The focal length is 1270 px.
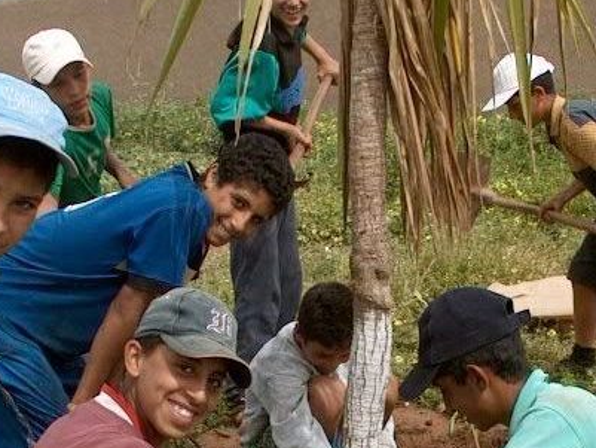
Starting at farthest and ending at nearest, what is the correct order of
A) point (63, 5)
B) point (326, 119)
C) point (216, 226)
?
point (63, 5) > point (326, 119) > point (216, 226)

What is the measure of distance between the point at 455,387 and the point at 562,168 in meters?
5.95

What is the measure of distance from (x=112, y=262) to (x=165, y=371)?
1349mm

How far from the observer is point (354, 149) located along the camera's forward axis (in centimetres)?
308

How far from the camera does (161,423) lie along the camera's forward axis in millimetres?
2233

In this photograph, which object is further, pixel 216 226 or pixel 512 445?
pixel 216 226

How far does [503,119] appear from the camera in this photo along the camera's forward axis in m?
9.89

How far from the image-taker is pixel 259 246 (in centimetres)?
486

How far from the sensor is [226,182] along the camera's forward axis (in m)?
3.53

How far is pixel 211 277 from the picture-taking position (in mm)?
6867

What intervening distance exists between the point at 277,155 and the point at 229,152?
131mm

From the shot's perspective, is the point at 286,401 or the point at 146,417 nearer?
the point at 146,417

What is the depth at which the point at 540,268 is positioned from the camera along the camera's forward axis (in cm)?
666

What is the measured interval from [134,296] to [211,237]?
285 millimetres

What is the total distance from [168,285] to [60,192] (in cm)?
118

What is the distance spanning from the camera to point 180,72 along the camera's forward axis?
43.9 ft

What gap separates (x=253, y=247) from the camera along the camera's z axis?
16.0ft

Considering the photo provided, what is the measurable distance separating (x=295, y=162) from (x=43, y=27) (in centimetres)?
1075

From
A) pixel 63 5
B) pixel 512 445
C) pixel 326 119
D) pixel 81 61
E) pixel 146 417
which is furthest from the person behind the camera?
pixel 63 5

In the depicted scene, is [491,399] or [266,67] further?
[266,67]

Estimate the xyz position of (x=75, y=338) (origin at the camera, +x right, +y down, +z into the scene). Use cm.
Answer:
(-65, 33, 375)

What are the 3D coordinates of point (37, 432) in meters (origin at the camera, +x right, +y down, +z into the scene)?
(-0.74, 0.59, 3.64)

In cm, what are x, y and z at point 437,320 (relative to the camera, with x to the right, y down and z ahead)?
(31, 22, 284)
